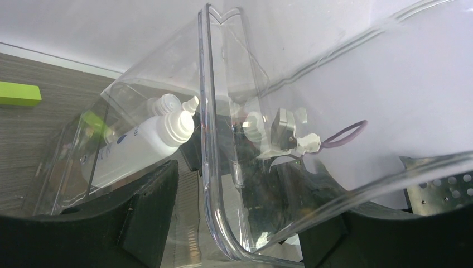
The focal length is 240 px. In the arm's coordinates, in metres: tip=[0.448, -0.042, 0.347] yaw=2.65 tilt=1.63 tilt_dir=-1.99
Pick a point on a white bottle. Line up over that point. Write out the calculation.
White bottle: pixel (151, 142)
Where the gripper would land: (23, 266)
Gap right in the image ≈ -0.008 m (measured parallel to the ground, though from here the point appears right of the landing spot)
Gap up in the image ≈ 0.070 m
Image right, in the arm's axes = (cos(yaw), sin(yaw)) = (cos(2.65), sin(2.65)) = (-0.882, 0.472)
Image up, in the arm's axes = (-sin(yaw), cos(yaw)) = (-0.472, -0.882)
Move = gap right × image right + gap up × image up = -0.008 × (-0.882, 0.472) + 0.070 × (-0.472, -0.882) = (-0.026, -0.066) m
Target = tip + move = (0.448, -0.042) + (-0.026, -0.066) = (0.422, -0.108) m
Distance to move = √((-0.026)² + (-0.066)²) = 0.071 m
Lined up to begin with (within 0.02 m)? 0.071 ≥ 0.02, so no
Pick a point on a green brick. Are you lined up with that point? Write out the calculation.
Green brick: pixel (18, 94)
Where the gripper would land: (23, 266)
Gap right in the image ≈ -0.127 m
Gap up in the image ≈ 0.188 m
Image right, in the arm's axes = (cos(yaw), sin(yaw)) = (cos(2.65), sin(2.65)) = (-0.882, 0.472)
Image up, in the arm's axes = (-sin(yaw), cos(yaw)) = (-0.472, -0.882)
Move = gap right × image right + gap up × image up = -0.127 × (-0.882, 0.472) + 0.188 × (-0.472, -0.882) = (0.023, -0.226) m
Target = tip + move = (0.448, -0.042) + (0.023, -0.226) = (0.471, -0.268) m
Distance to move = √(0.023² + (-0.226)²) = 0.227 m
Lined up (within 0.02 m)? 0.227 ≥ 0.02, so no
